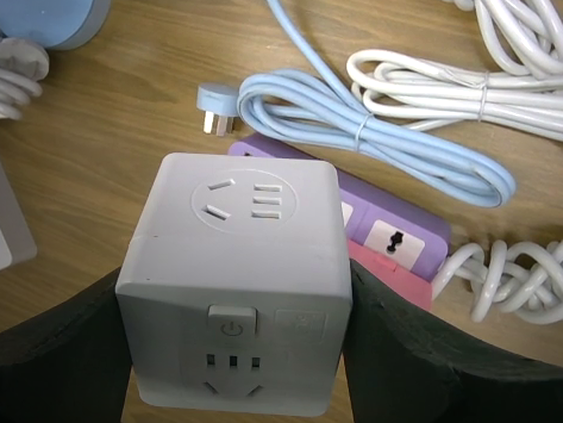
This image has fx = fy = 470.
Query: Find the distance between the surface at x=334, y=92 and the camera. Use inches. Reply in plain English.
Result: It's about 12.3 inches away.
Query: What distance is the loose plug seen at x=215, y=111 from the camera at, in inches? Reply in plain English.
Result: Approximately 12.9 inches.
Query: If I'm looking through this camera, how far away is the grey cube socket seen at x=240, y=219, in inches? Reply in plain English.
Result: About 5.1 inches from the camera.
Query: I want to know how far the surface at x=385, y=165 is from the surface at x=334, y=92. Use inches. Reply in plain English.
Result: ~2.5 inches
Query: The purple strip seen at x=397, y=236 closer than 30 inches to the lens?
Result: Yes.
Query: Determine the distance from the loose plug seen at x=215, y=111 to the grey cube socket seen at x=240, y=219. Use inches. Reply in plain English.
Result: Approximately 8.4 inches.
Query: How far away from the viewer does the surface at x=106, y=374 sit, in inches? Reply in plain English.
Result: I'd say 4.4 inches.
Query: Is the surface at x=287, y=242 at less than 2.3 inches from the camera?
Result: No.
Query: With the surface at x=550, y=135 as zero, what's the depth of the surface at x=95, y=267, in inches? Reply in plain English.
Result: The surface at x=95, y=267 is farther by 5.9 inches.
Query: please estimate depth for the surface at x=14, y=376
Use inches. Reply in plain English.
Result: Roughly 2.8 inches.
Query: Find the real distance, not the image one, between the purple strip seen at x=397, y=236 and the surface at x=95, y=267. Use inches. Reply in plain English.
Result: Around 10.8 inches, point to point.
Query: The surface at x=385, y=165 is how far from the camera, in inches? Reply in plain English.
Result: Depth: 13.1 inches.
